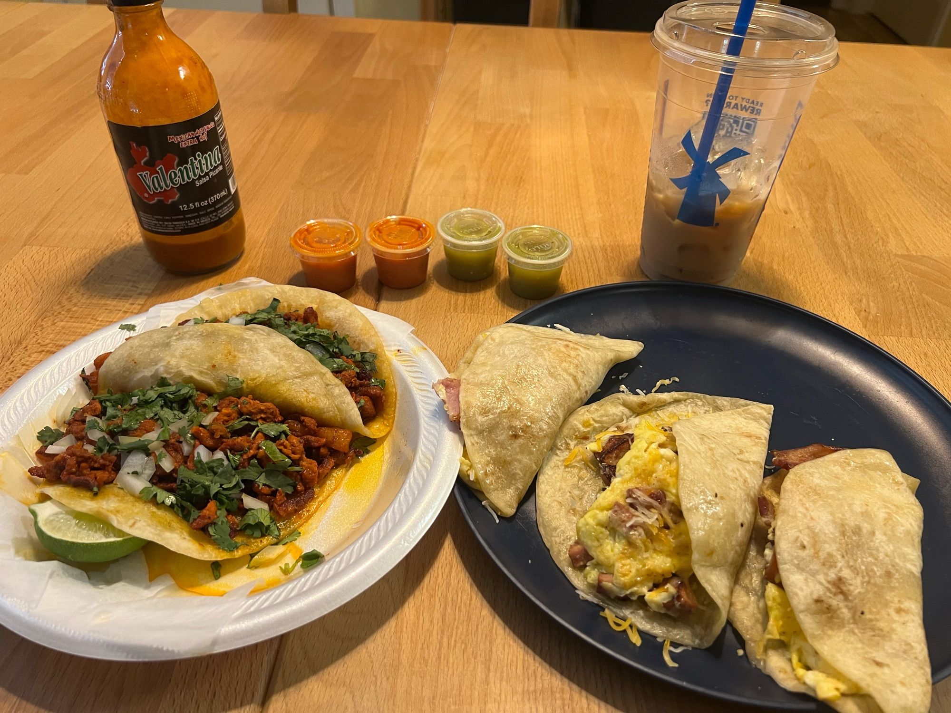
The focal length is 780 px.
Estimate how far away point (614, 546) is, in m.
0.340
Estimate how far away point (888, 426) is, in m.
0.402
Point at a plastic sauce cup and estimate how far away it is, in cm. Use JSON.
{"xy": [401, 249], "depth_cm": 49.5}
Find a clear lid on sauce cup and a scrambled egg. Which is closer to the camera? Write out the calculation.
Clear lid on sauce cup: pixel (325, 239), depth ≈ 49.6 cm
Scrambled egg: pixel (637, 547), depth ≈ 34.0 cm
Comparison: 34.0 < 49.6
Answer: scrambled egg
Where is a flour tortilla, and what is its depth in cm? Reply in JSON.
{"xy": [701, 490], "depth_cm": 34.3}
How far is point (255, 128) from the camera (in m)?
0.691
